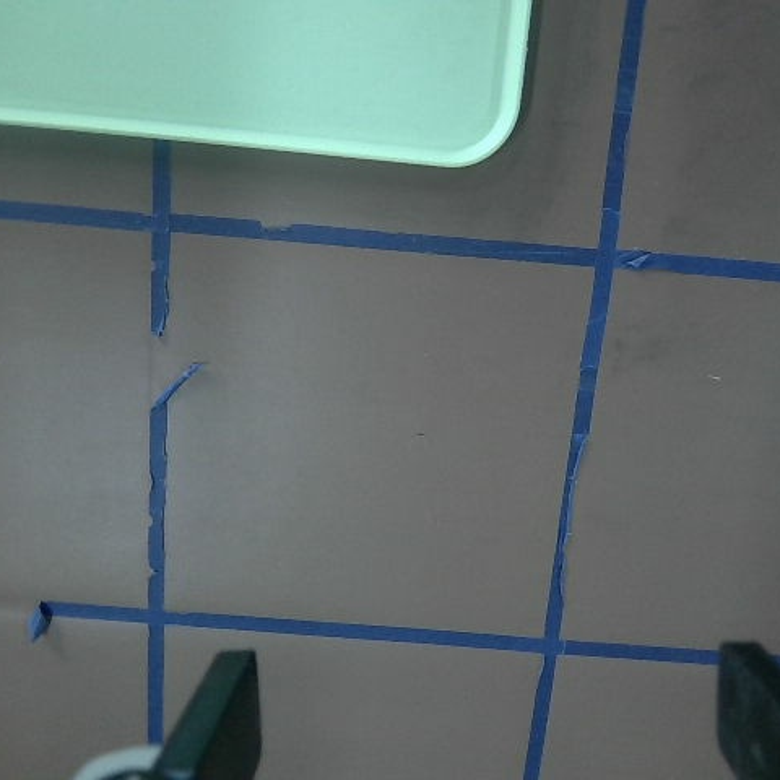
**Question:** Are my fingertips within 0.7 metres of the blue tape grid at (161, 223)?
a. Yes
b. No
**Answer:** a

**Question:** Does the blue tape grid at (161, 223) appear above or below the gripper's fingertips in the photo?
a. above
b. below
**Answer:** a

